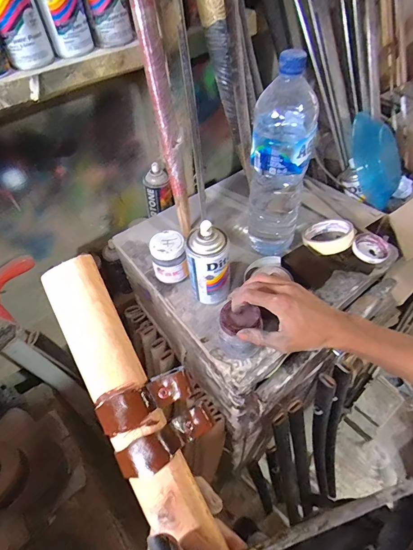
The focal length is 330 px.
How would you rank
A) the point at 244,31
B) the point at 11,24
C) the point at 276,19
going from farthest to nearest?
the point at 276,19, the point at 244,31, the point at 11,24

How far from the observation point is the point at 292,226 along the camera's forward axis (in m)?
0.601

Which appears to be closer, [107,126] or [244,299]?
[244,299]

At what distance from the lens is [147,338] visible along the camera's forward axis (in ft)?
2.664

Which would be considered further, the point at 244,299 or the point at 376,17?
the point at 376,17

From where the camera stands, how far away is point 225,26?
50.9 cm

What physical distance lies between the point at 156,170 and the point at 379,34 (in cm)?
57.7

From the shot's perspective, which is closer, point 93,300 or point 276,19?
point 93,300

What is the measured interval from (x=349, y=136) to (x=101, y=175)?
551mm

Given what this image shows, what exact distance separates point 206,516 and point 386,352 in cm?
27.8

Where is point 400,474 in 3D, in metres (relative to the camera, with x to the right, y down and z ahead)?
(0.734, 0.758, 1.240)

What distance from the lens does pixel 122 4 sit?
49.7 cm

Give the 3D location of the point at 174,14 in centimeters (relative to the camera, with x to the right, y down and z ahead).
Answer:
(-4.9, -40.3, 50.6)

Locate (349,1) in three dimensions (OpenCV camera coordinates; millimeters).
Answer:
(286, -546, 653)

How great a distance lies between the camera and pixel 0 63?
464mm

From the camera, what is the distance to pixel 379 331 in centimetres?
40.0

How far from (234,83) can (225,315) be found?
39.4 cm

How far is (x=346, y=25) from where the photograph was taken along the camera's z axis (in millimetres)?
681

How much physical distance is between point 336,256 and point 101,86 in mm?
527

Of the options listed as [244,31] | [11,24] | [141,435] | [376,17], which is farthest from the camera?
[376,17]

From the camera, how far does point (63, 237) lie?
79.1 cm

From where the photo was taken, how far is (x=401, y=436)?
1.343 metres

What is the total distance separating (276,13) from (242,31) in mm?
162
